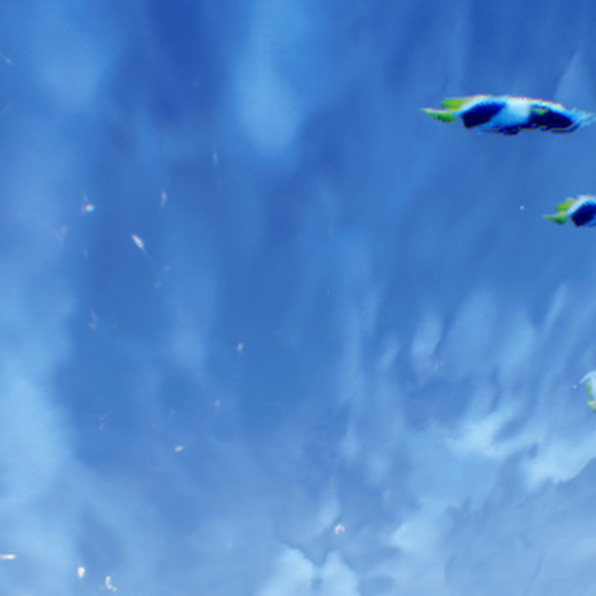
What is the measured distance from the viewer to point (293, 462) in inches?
514

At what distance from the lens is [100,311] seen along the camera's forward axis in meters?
10.3

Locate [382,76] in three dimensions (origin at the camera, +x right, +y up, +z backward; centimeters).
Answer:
(108, 258, -898)

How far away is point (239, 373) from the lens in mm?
11440

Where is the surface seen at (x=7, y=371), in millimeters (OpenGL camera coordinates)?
(-4182, -1181, -10600)

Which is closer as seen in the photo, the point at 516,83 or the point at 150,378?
the point at 516,83

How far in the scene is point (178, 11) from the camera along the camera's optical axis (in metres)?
8.22

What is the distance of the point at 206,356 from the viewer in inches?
437

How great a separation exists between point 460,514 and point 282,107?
1046 cm

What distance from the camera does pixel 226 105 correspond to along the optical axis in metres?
8.87

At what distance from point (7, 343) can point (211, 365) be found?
9.44 feet

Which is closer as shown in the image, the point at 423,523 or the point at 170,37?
the point at 170,37

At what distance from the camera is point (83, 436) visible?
1165 centimetres

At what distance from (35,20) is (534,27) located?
5637 millimetres

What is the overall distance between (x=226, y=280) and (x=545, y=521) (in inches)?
435

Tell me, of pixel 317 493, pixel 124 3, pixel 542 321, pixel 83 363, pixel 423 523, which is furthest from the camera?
pixel 423 523

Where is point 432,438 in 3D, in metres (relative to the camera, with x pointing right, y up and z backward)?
(2.71, -2.87, -13.42)

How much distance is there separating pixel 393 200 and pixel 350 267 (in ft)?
3.95

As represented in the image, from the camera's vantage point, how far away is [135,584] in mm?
14515

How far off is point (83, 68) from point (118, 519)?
822cm

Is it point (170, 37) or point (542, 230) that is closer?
point (170, 37)

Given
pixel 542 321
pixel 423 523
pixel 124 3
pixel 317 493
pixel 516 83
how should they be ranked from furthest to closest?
1. pixel 423 523
2. pixel 317 493
3. pixel 542 321
4. pixel 516 83
5. pixel 124 3

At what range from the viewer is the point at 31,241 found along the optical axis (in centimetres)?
947
